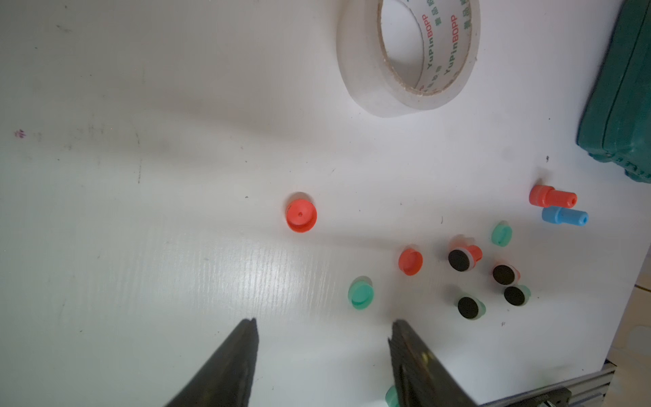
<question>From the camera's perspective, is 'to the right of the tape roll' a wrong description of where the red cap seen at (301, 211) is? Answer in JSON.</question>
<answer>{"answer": "yes"}</answer>
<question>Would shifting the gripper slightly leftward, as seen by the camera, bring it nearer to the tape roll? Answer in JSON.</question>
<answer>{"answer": "no"}</answer>
